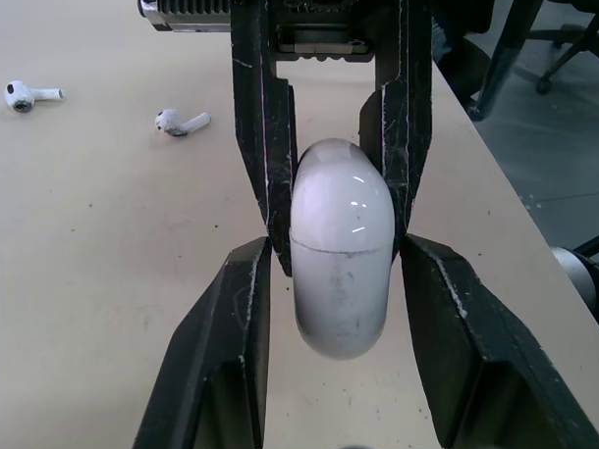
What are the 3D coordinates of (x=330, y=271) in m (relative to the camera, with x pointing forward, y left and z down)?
(0.076, -0.006, 0.009)

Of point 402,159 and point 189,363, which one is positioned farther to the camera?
point 402,159

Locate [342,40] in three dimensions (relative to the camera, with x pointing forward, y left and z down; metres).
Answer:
(0.116, -0.013, -0.056)

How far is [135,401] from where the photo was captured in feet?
0.422

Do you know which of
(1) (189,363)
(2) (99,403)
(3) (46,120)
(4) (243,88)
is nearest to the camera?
(1) (189,363)

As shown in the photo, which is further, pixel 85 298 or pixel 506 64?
pixel 506 64

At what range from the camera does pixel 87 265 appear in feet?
0.529

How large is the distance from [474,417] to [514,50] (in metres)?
0.959

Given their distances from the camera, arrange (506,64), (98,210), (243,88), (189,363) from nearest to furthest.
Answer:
(189,363), (243,88), (98,210), (506,64)

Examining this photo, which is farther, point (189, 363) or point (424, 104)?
point (424, 104)

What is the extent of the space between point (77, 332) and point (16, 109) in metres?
0.157

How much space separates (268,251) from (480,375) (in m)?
0.047

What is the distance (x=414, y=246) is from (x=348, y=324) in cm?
2.2

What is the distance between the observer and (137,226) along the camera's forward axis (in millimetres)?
176

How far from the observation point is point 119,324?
145 millimetres

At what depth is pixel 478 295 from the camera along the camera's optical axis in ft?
0.223

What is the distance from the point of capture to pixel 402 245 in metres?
0.092

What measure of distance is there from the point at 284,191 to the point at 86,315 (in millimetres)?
105

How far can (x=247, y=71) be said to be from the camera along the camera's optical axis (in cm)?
9.2

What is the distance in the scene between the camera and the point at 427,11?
94 millimetres

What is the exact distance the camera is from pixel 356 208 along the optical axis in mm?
75

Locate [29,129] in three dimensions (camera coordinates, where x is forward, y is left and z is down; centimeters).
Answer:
(21.6, 15.0, -5.3)

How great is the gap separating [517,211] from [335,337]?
0.510ft
